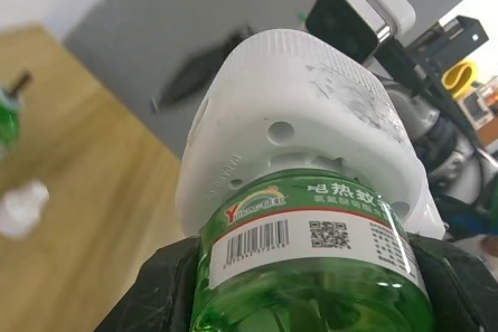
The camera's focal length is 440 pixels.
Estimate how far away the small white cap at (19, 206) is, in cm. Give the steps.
True size ≈ 3.0 cm
Edges: (6, 193), (36, 222)
Apparent size = √((36 - 6)² + (222 - 193)²) = 42 px
Depth = focal length · true size / apparent size = 440 · 3.0 / 42 = 31.4 cm
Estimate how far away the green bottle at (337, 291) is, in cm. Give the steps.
True size ≈ 3.6 cm
Edges: (198, 278), (428, 300)
Apparent size = √((428 - 198)² + (300 - 278)²) = 231 px
Depth = focal length · true size / apparent size = 440 · 3.6 / 231 = 6.9 cm
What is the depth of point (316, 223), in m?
0.07
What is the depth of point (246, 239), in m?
0.07
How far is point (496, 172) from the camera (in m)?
0.32
